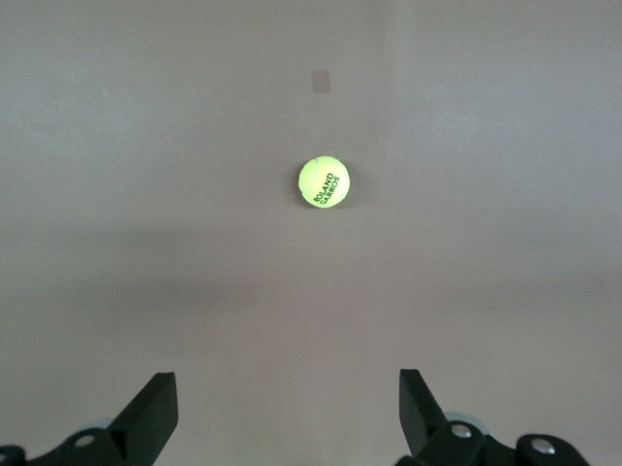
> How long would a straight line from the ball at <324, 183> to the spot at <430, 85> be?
Around 20.9 cm, point to point.
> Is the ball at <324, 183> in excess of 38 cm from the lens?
yes
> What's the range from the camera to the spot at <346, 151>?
I'd estimate 53.6 cm.
